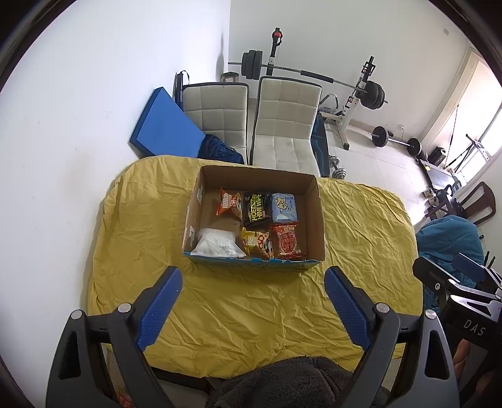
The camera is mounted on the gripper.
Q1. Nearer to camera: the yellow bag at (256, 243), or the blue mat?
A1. the yellow bag

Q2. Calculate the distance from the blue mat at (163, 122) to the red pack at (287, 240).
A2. 67.1 centimetres

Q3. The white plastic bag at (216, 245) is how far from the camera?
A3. 41.1 centimetres

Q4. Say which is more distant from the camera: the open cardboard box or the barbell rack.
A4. the barbell rack

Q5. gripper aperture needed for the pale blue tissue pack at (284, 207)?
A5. 7.3 centimetres

